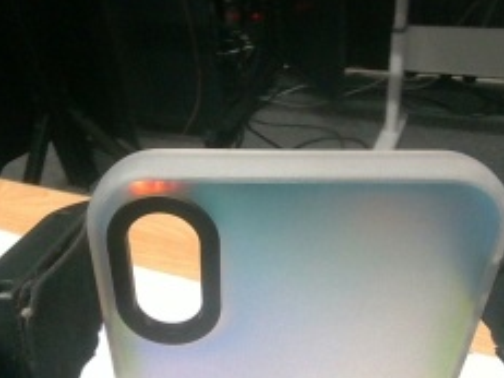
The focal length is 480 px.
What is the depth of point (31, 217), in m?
0.543
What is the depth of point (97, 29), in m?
1.332
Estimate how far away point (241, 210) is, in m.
0.074
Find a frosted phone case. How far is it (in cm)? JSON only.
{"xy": [304, 374], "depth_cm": 8.9}
